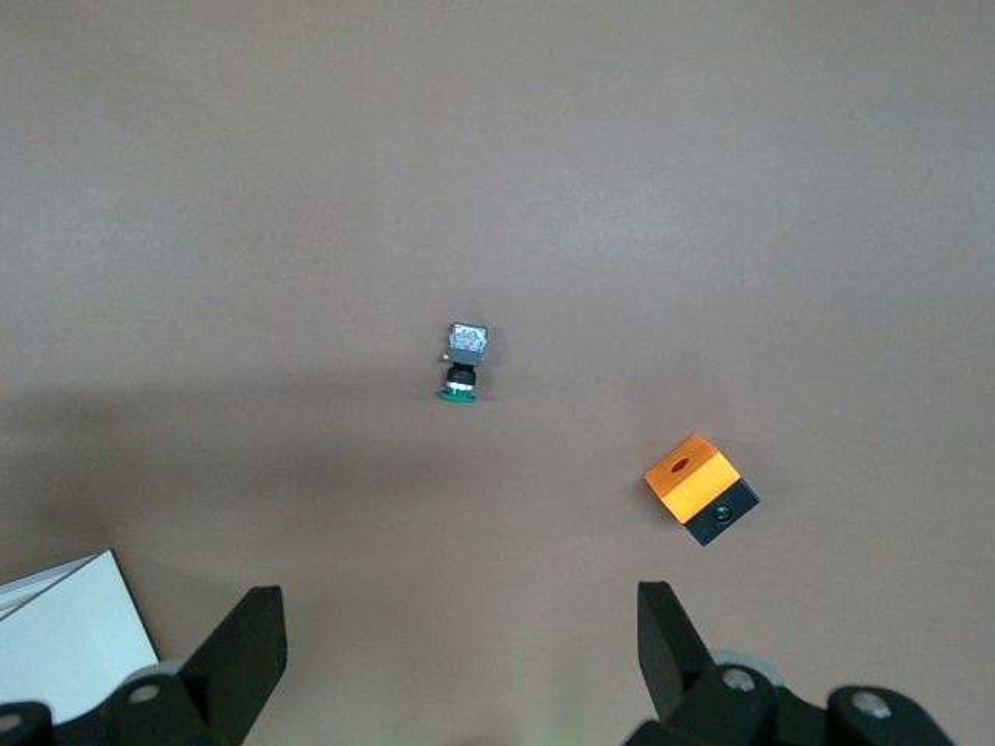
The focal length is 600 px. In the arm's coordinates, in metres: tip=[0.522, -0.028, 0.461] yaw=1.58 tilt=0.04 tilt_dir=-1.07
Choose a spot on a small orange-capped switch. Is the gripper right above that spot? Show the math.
Small orange-capped switch: pixel (695, 481)
Going straight down, the gripper lands at: (501, 373)
Error right in the picture ≈ 0.184 m
Error up in the picture ≈ -0.096 m
Picture right, in the arm's axes = (cos(yaw), sin(yaw)) = (cos(1.58), sin(1.58)) = (-0.009, 1.000)
Picture up, in the arm's axes = (-sin(yaw), cos(yaw)) = (-1.000, -0.009)
Move = error right · picture right + error up · picture up = 0.184 · (-0.009, 1.000) + (-0.096) · (-1.000, -0.009) = (0.094, 0.185) m
Goal = tip + move = (0.522, -0.028) + (0.094, 0.185) = (0.616, 0.157) m
Distance to move = √(0.094² + 0.185²) = 0.208 m
Lined up (within 0.02 m)? 0.208 ≥ 0.02, so no
